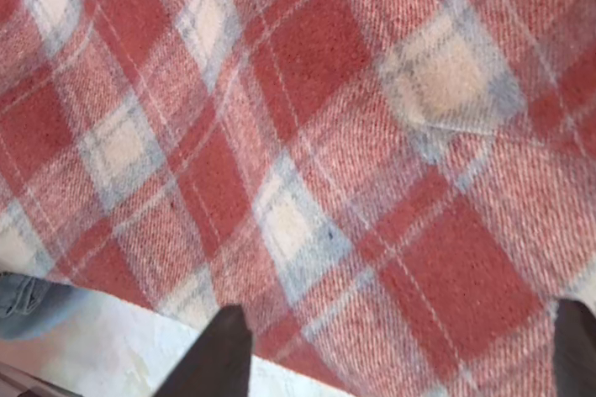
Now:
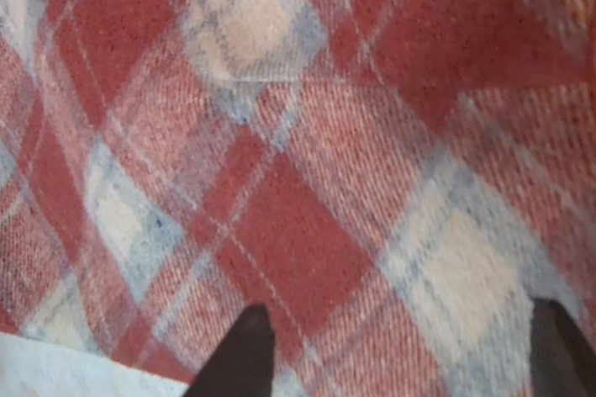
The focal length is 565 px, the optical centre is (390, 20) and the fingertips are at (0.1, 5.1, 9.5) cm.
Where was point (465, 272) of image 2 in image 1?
out of view
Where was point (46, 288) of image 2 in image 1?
[177, 279]
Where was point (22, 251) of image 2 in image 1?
[157, 241]
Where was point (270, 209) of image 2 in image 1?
[442, 241]
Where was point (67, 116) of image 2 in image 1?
[253, 127]
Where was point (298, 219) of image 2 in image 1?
[469, 254]
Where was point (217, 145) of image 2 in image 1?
[404, 178]
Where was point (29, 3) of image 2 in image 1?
[226, 23]
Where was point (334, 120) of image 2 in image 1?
[524, 176]
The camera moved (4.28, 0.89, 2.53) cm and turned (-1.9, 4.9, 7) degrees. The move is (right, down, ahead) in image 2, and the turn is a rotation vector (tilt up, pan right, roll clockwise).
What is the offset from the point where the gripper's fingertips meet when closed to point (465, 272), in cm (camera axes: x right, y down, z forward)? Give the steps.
Same point in image 1: out of view, so can't triangulate
Depth by eye ≈ 12.4 cm
Right of the camera ≈ 1.6 cm
Down from the camera ≈ 5.2 cm
From the fingertips = (right, down, depth) − fingertips = (1.6, 5.2, 12.4) − (0.1, 5.1, 9.5) = (1.5, 0.1, 2.9) cm
Would the fingertips close on that exact spot? no
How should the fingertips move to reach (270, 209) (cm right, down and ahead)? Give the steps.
Same point in image 1: (442, 241)
Lens distortion: small
Corrected for the turn = (442, 241) rotated by (1.9, -4.9, -7) degrees = (418, 214)
Shift in x = 418 − 270 = 148 px
Pixels from centre = 418 − 390 = 28 px
Depth = (focal length × move right − pixels from centre × move ahead) / shift = (565 × 4.28 − 28 × 2.53) / 148 = (2418.2 − 70.84) / 148 = 2347.36 / 148 = 15.9 cm
Right of the camera ≈ -3.4 cm
Down from the camera ≈ 5.0 cm
From the fingertips = (right, down, depth) − fingertips = (-3.4, 5.0, 15.9) − (0.1, 5.1, 9.5) = (-3.5, -0.1, 6.4) cm
Would the fingertips close on that exact spot? no
